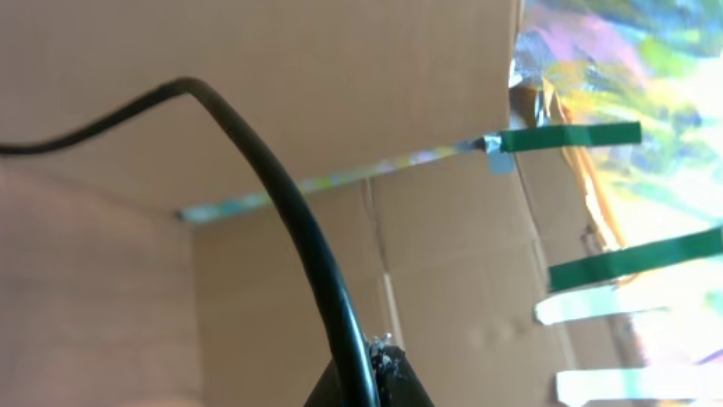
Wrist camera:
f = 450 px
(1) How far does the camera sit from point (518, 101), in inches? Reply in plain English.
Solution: Looking through the camera, point (518, 101) is about 37.5 in away.
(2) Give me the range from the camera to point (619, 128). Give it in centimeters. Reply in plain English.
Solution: In this image, the depth of point (619, 128) is roughly 88.5 cm.
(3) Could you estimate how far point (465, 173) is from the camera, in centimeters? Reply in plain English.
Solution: From the lens, point (465, 173) is about 94.5 cm away.
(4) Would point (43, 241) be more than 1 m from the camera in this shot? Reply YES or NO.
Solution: NO
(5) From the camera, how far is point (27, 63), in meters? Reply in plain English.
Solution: The distance between the lens and point (27, 63) is 0.507 m.
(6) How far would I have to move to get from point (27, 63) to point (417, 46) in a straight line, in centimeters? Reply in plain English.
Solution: The estimated distance from point (417, 46) to point (27, 63) is 45.9 cm.
